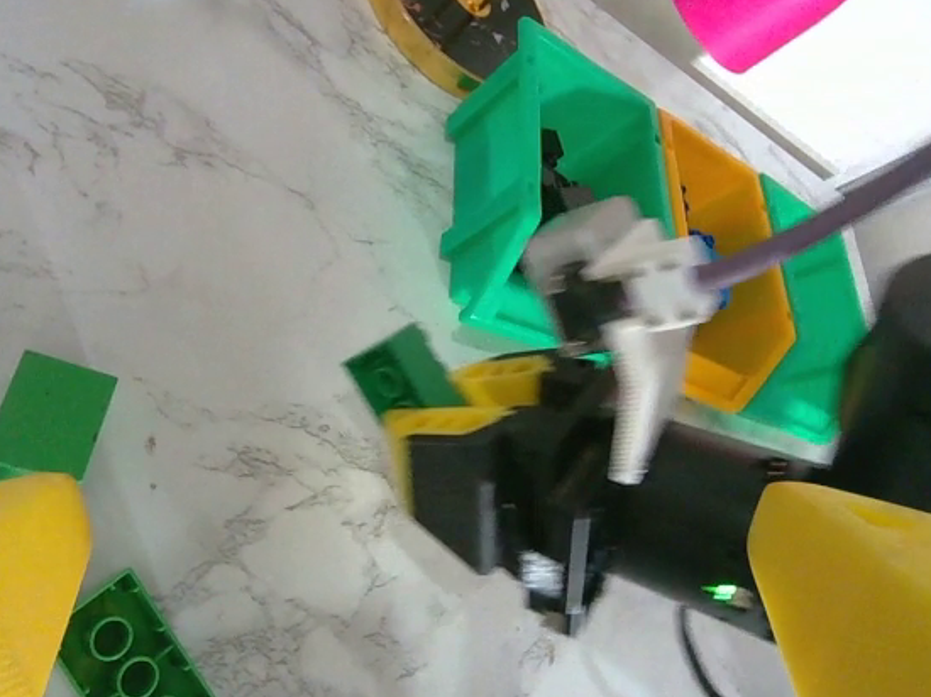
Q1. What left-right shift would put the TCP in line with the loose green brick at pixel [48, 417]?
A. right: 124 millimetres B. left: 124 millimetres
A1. B

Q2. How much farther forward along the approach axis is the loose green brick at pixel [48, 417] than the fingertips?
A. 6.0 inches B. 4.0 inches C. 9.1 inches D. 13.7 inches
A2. B

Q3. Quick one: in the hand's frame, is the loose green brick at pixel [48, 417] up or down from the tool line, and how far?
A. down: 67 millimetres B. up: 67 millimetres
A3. A

